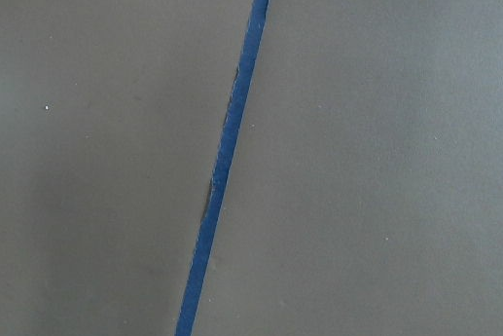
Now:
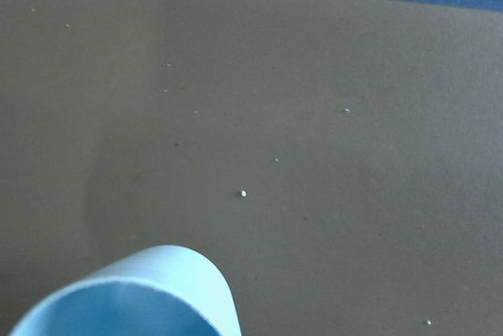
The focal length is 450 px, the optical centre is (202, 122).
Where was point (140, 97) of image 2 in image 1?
out of view
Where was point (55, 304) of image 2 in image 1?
out of view
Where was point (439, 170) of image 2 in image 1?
out of view
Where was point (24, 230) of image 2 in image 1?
out of view
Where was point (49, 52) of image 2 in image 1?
out of view
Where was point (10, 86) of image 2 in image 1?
out of view
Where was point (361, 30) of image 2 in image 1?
out of view
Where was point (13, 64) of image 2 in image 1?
out of view
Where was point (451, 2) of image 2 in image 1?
out of view
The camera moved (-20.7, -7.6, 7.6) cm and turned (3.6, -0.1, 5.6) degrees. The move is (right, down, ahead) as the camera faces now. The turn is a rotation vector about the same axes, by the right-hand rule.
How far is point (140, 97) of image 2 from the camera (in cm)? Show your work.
Match in image 1: out of view, so can't triangulate
Depth ≈ 23.0 cm
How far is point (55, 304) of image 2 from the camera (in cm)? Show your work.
Match in image 1: out of view, so can't triangulate
Depth ≈ 18.0 cm
